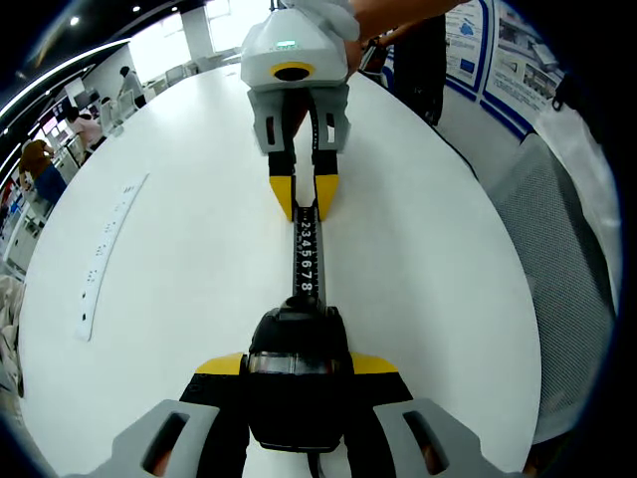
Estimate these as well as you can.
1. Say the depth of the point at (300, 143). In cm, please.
29 centimeters
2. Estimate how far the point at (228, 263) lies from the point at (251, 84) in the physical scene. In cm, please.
16 centimeters
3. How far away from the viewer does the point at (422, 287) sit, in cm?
17 centimeters
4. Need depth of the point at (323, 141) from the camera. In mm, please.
165 millimeters
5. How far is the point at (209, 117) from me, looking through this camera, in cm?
39 centimeters
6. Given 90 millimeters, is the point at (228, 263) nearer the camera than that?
no
